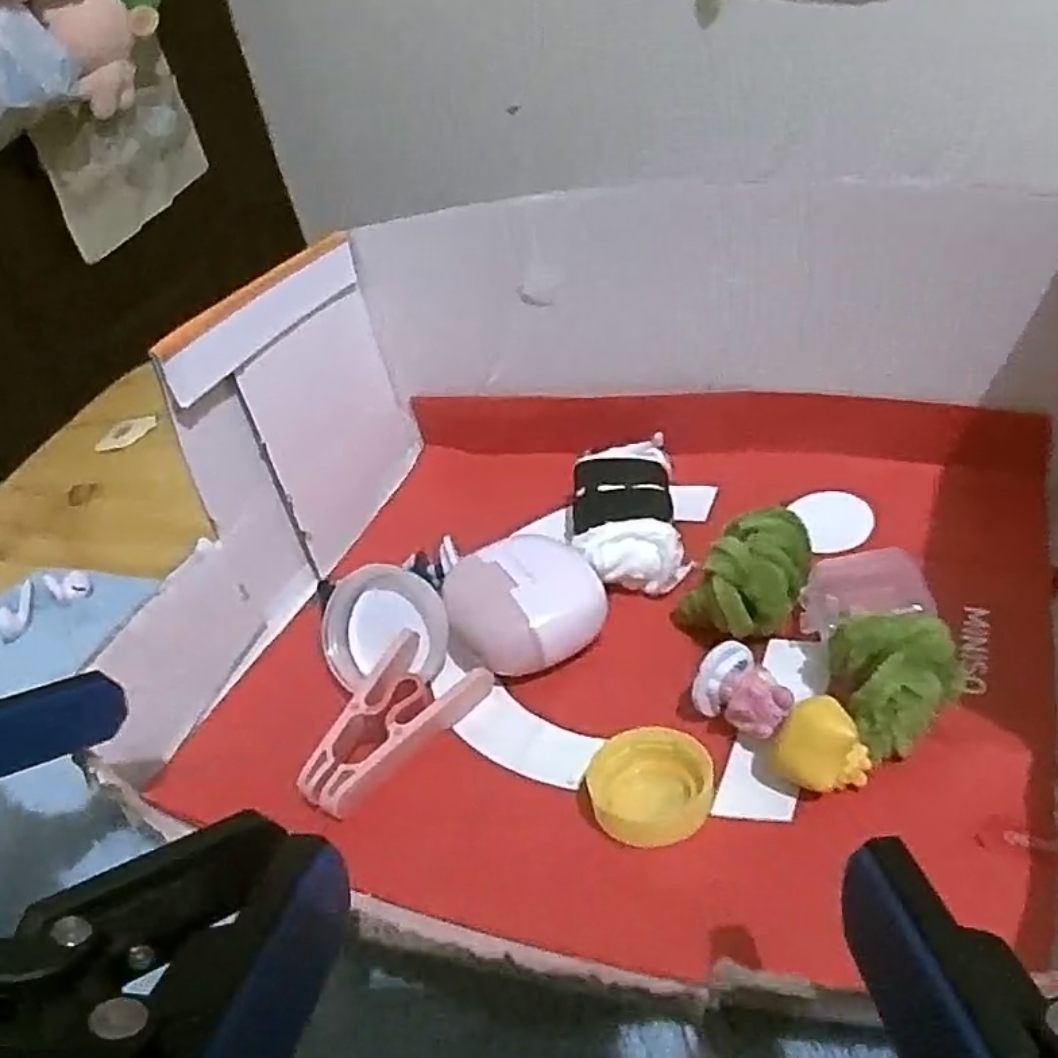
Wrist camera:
Suppose an object were set at the exact midpoint of the pink clothes peg and the yellow cap at (648, 787). Would it show up left of the pink clothes peg in the image?
Answer: no
If a robot misplaced the pink clothes peg onto the yellow cap at (648, 787)'s location, which direction in the image fixes it, left or right?
Answer: left
